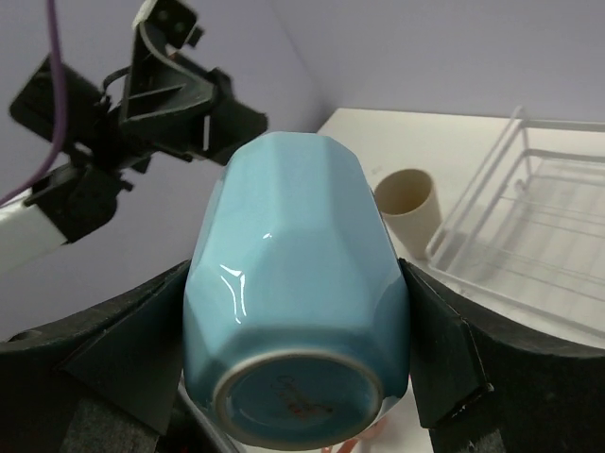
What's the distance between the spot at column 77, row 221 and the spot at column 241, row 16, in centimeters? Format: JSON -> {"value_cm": 62.7}
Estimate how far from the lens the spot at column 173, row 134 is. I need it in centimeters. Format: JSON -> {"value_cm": 30.8}
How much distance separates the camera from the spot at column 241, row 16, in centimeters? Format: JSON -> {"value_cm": 79.4}
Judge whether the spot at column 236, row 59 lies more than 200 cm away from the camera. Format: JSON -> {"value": false}
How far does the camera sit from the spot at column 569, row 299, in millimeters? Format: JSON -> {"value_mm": 442}
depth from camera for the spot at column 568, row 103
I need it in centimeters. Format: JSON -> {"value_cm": 58.0}
